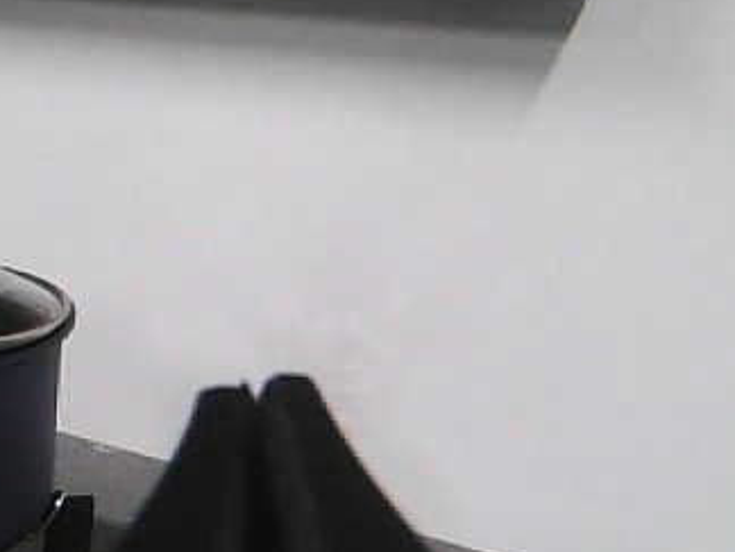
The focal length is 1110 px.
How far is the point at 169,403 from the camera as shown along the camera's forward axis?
69.3 cm

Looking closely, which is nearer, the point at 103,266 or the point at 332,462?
the point at 332,462

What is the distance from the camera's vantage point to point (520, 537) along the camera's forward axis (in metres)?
0.63

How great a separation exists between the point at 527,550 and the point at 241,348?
0.636ft

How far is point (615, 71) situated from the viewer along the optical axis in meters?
0.57

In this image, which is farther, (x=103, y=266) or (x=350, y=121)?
(x=103, y=266)

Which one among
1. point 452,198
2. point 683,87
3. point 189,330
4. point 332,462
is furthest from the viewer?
point 189,330

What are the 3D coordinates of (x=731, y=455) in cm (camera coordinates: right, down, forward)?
(18.0, 8.7, 59.0)

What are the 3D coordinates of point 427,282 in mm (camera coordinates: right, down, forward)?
(33, 3, 625)

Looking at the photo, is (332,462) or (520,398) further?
(520,398)

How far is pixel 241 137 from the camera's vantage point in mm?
647

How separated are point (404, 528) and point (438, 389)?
550mm

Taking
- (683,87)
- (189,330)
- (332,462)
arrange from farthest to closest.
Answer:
(189,330) → (683,87) → (332,462)

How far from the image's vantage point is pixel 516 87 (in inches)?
23.28

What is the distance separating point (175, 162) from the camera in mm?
664

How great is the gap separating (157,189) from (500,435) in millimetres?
246

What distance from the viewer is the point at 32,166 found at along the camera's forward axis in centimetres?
70.3

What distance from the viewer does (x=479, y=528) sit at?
25.13 inches

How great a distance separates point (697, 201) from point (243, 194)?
250 millimetres

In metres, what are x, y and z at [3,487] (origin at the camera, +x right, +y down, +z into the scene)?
(-0.133, 0.077, 0.406)

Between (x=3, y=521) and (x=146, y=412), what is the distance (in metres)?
0.29

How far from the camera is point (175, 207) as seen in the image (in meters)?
0.67

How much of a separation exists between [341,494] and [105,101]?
62.1cm
